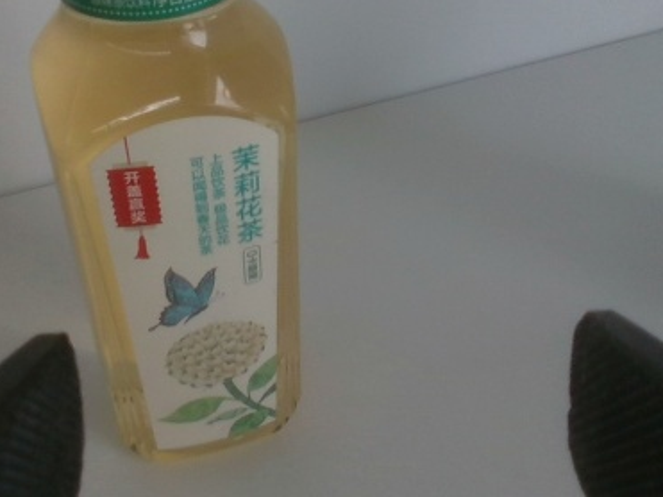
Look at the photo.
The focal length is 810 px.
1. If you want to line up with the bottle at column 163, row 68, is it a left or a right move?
Left.
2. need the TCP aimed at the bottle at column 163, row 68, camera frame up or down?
Up.
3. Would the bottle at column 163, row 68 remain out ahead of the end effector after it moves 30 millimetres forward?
Yep.
